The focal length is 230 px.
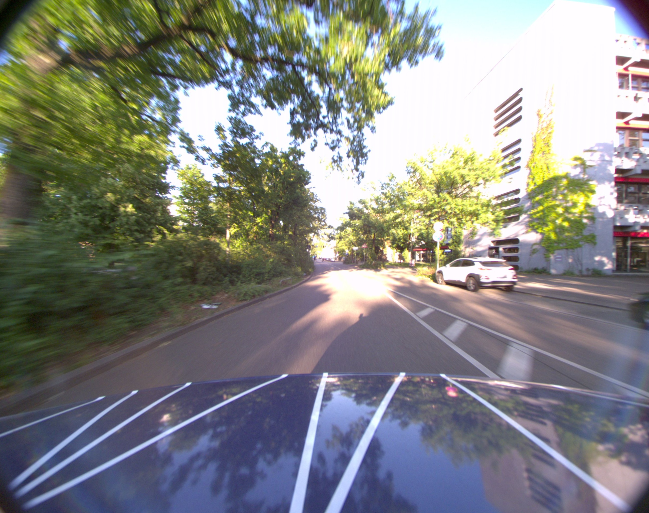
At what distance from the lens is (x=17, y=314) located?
9.45 ft

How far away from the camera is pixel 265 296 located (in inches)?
360

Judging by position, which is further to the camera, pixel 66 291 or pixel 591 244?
pixel 591 244

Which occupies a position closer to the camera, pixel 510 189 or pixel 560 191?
pixel 560 191

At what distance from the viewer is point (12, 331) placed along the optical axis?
3.12m

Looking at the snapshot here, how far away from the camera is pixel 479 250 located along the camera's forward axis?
78.0ft

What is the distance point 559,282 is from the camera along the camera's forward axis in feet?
44.8

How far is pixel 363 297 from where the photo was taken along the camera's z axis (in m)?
9.27

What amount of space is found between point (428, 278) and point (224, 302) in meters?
13.4

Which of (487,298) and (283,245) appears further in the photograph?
(283,245)

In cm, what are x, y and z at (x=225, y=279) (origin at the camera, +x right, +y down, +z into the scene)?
(-434, 88, 990)

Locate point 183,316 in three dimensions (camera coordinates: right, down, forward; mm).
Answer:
(-3647, 1463, 5830)

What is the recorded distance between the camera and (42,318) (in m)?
2.95

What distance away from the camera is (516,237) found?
19.4 meters

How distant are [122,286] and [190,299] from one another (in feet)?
5.74

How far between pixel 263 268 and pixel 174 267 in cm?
426

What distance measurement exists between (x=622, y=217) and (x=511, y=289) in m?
15.8

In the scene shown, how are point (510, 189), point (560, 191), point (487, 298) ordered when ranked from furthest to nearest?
1. point (510, 189)
2. point (560, 191)
3. point (487, 298)

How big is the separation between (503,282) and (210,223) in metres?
28.8

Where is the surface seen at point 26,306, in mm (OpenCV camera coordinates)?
(-3640, 580, 2776)

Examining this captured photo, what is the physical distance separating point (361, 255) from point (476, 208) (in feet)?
189

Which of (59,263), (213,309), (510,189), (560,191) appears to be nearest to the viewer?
(59,263)

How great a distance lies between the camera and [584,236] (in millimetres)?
16691
